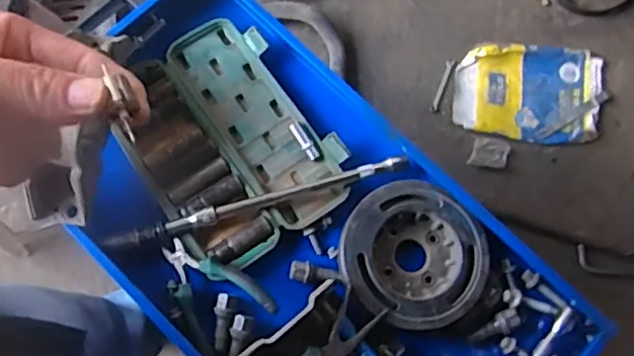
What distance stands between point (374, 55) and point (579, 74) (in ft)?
1.584

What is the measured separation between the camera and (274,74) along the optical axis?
759mm

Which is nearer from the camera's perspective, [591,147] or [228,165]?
[228,165]

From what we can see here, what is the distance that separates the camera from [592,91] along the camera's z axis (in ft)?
4.600

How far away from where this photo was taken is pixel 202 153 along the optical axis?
721 mm

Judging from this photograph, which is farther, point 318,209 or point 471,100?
point 471,100

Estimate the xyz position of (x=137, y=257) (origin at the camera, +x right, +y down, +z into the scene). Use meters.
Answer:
(-0.206, 0.091, 0.694)

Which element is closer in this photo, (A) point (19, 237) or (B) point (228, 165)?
(B) point (228, 165)

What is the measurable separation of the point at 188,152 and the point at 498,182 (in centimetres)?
85.1

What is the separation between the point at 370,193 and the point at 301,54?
0.210 metres

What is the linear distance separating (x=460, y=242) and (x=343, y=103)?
0.709ft

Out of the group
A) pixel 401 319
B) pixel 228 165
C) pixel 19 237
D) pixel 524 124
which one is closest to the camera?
pixel 401 319

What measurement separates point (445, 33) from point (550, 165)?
0.399 metres

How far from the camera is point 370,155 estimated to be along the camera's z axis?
2.365ft

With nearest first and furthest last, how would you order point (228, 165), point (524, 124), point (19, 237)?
point (228, 165), point (19, 237), point (524, 124)

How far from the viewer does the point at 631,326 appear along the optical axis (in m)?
1.311

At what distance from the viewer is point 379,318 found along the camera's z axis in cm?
65.1

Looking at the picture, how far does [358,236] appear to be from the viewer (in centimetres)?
67.9

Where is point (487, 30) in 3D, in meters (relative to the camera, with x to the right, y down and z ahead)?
(0.413, -0.357, 1.465)

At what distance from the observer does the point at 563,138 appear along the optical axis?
4.523 ft

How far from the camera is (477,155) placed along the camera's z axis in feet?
4.448

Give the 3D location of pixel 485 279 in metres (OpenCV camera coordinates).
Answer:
(0.188, 0.114, 0.675)

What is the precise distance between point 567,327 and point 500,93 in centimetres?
84.5
